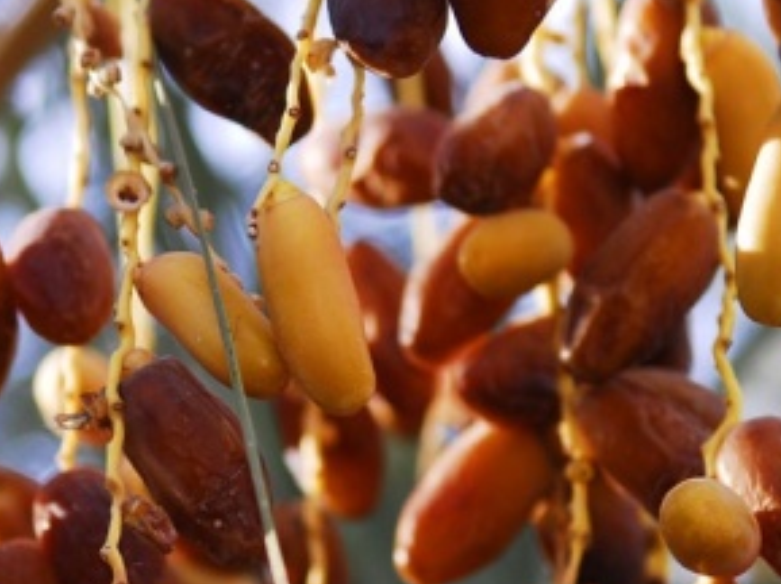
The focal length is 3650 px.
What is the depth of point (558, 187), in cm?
69.9
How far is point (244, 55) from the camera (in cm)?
62.8
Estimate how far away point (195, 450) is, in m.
0.569
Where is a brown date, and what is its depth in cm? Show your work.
Pixel: (193, 460)
Edge pixels: (144, 366), (244, 563)
Apparent size = sqrt((244 - 144)^2 + (563 - 366)^2) = 221 px
Real size ≈ 3.5 cm
Distance = focal length * real size / apparent size = 3650 * 3.5 / 221 = 57.8 cm
